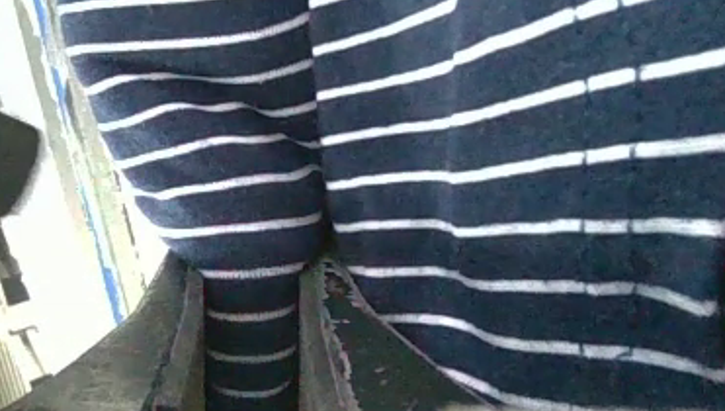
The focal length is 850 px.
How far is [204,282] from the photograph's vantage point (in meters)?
0.120

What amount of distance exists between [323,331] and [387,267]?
0.085 ft

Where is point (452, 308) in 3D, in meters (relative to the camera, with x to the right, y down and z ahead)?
(0.012, 0.014, 0.118)

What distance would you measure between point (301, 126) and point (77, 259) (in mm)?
370

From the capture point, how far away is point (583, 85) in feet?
0.300

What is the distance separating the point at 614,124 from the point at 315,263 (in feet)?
0.173

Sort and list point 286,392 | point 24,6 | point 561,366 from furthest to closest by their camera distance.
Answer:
point 24,6, point 286,392, point 561,366

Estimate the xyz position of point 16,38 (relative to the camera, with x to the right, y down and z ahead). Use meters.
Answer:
(-0.183, -0.088, 0.426)

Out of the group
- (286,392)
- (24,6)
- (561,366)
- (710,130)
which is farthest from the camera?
(24,6)

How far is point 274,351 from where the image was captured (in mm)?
129

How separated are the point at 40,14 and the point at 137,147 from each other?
0.268m

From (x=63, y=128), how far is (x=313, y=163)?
28.5 centimetres

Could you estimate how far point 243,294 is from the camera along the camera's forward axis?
125 mm

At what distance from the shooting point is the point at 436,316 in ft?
0.397

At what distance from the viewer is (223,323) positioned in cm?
12.5

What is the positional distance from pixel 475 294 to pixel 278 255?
3.0 cm

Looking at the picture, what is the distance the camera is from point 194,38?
120 millimetres

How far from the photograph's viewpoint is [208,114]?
0.122 metres

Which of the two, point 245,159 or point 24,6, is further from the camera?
point 24,6

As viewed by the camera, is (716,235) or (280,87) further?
(280,87)

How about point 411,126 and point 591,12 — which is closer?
point 591,12

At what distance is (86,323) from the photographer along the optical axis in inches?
19.67

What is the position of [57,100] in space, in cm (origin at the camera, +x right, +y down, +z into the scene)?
(-14.0, -4.8, 37.2)
